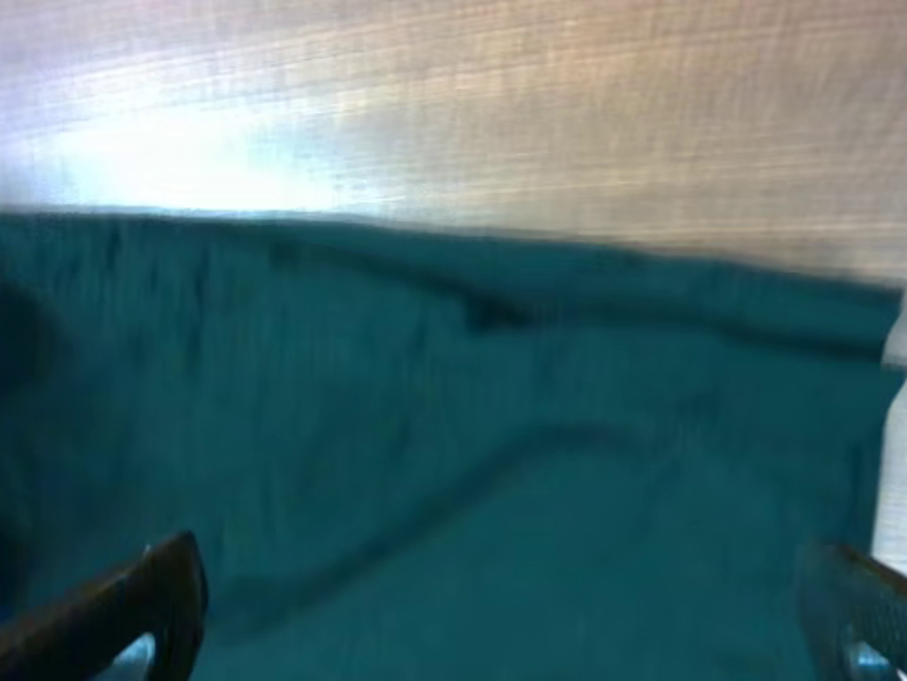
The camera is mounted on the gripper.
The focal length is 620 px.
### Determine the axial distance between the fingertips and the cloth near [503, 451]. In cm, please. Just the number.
13.5

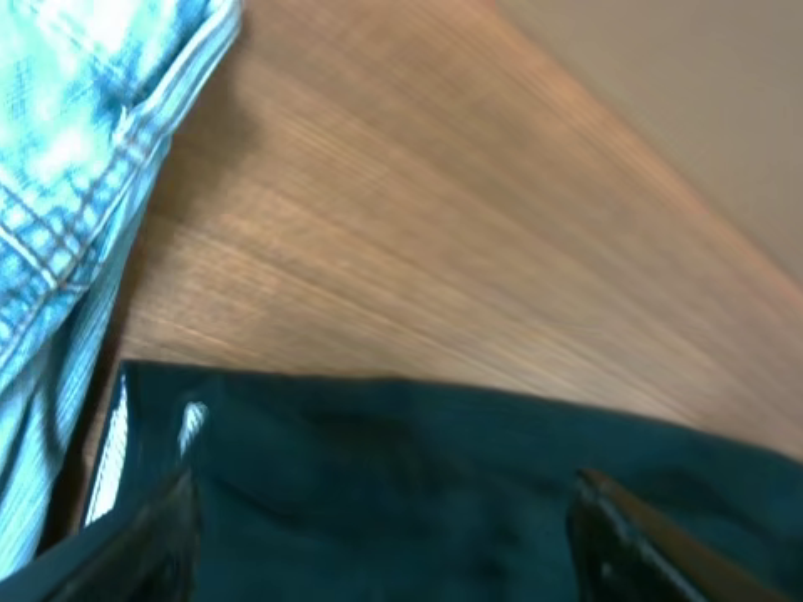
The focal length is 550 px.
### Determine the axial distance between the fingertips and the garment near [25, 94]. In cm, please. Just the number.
6.0

